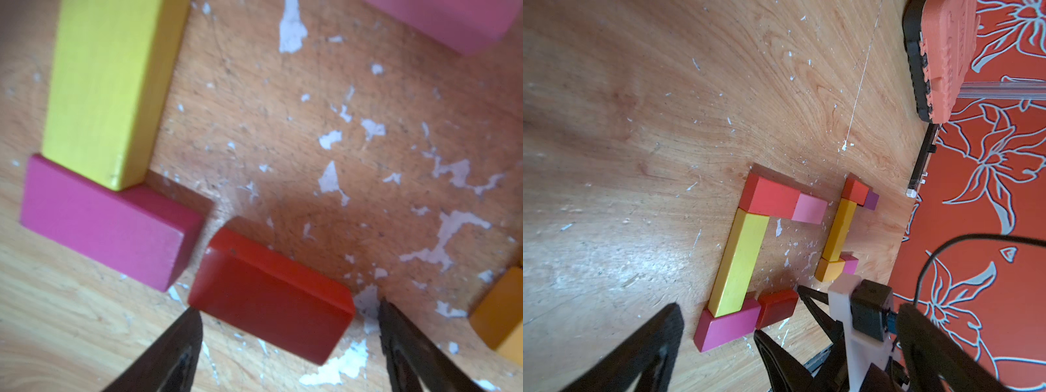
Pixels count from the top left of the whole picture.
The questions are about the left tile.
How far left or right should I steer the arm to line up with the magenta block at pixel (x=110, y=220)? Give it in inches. left by 2.6
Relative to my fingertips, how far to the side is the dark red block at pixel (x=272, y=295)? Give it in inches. left by 0.3
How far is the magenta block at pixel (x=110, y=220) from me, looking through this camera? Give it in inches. 3.1
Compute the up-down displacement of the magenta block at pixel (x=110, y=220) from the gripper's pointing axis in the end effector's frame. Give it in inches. up by 1.7
